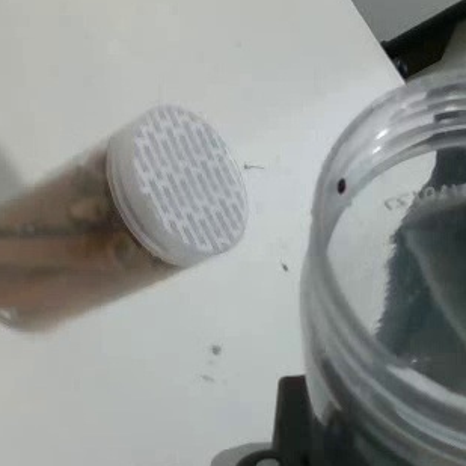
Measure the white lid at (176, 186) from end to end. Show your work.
True size ~ 6.0 cm
Opposite edges: (136, 119), (216, 252)
Apparent size = sqrt((216 - 136)**2 + (252 - 119)**2) = 155 px
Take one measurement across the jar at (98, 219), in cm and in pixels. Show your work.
True size ~ 5.9 cm
Opposite edges: (66, 166), (141, 288)
Apparent size = sqrt((141 - 66)**2 + (288 - 166)**2) = 143 px
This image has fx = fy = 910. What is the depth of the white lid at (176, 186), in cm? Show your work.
Depth = focal length * true size / apparent size = 910 * 6.0 / 155 = 35.2 cm
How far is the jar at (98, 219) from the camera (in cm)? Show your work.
Depth = focal length * true size / apparent size = 910 * 5.9 / 143 = 37.5 cm
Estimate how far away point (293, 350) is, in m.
0.582
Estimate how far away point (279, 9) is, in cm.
69.3
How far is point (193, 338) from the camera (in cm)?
51.6
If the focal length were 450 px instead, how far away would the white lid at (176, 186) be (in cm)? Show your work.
Depth = focal length * true size / apparent size = 450 * 6.0 / 155 = 17.4 cm
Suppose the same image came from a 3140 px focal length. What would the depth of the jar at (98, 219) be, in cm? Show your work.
Depth = focal length * true size / apparent size = 3140 * 5.9 / 143 = 129.6 cm
